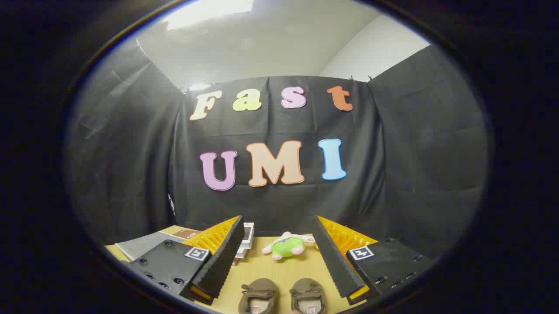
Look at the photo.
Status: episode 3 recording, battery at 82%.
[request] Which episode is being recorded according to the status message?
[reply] Episode 3
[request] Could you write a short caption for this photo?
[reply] A gripper reaches over a table with a plush toy and a pair of small shoes, in front of colorful letters on black cloth.
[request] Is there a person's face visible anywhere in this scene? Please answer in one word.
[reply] No
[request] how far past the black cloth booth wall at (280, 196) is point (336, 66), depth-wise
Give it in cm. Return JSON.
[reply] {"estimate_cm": 58.1}
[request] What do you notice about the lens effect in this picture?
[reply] Fisheye distortion with dark, rounded edges
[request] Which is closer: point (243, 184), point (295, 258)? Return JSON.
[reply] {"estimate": "point (295, 258)"}
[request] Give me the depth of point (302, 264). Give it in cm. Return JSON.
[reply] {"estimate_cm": 41.6}
